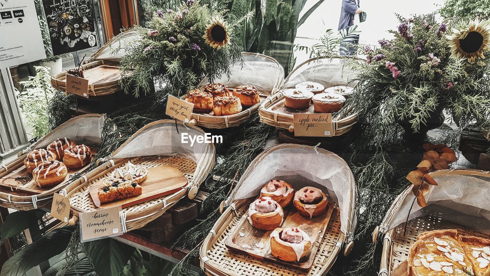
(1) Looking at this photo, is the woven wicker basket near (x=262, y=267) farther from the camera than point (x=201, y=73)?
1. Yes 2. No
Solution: 2
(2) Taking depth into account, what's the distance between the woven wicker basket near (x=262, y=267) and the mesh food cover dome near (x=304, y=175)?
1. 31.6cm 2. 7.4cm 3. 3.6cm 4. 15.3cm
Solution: 1
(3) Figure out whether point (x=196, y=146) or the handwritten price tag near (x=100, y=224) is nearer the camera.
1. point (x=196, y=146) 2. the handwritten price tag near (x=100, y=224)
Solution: 2
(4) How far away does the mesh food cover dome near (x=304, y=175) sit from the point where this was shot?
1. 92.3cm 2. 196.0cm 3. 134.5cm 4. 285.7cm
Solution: 3
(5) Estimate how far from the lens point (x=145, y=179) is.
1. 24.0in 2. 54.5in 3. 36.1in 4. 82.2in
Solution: 2
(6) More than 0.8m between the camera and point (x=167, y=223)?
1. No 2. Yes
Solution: 2
